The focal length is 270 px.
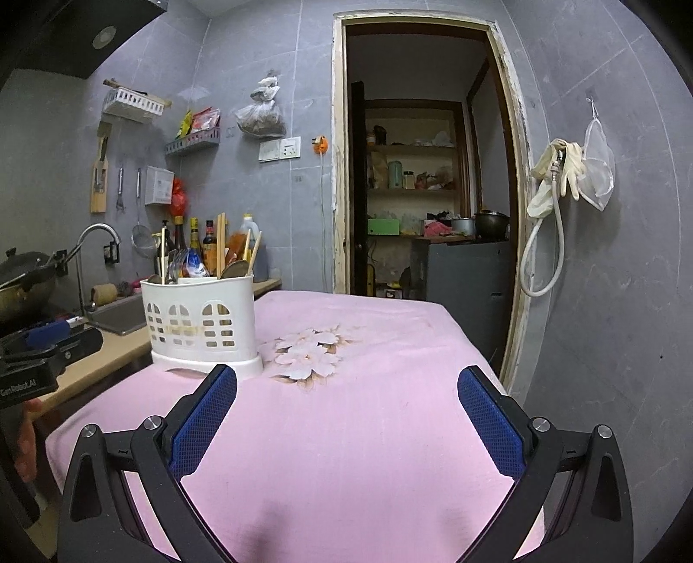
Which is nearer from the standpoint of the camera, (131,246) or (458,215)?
(131,246)

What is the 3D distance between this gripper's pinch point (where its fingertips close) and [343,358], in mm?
261

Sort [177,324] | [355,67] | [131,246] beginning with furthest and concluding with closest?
[355,67], [131,246], [177,324]

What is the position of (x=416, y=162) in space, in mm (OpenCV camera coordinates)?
(622, -1090, 2043)

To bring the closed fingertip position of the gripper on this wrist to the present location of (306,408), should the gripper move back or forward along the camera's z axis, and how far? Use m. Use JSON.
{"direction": "forward", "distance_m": 0.130}

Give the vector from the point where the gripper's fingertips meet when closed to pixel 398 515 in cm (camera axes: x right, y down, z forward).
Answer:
(3.5, 11.4, -0.2)

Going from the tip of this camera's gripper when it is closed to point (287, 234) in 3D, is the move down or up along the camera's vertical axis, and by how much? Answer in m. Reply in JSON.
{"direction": "up", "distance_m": 0.243}

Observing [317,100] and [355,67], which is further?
[355,67]

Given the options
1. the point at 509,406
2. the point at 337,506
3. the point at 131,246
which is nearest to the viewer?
the point at 509,406

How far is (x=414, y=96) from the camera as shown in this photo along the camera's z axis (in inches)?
70.16

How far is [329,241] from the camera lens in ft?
3.143

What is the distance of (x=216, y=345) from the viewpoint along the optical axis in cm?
30.4

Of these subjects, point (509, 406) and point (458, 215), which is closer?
point (509, 406)

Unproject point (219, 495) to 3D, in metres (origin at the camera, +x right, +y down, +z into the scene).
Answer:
(-0.090, 0.150, 0.134)

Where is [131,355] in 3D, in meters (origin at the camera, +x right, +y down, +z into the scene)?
(-0.375, 0.117, 0.351)

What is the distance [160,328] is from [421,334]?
16.29 inches

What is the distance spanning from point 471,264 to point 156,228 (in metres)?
1.482

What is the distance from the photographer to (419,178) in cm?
204.4

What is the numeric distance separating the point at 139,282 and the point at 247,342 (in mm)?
840

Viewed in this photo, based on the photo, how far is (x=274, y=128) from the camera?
84.7cm

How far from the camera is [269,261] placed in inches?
39.76

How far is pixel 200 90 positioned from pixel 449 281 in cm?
159.5

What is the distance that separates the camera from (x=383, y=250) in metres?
2.217

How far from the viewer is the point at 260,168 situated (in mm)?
938

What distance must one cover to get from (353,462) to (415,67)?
255.0 centimetres

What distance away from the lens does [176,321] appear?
29.6cm

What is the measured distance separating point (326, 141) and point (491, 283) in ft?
3.408
